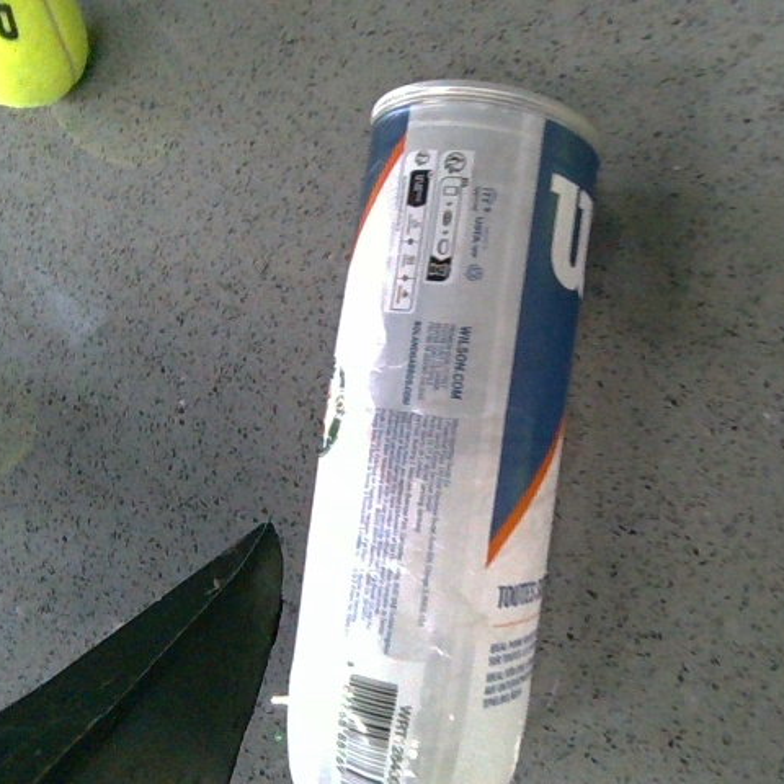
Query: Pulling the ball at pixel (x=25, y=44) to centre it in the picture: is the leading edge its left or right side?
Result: Right
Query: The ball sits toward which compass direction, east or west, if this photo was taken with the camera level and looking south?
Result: East
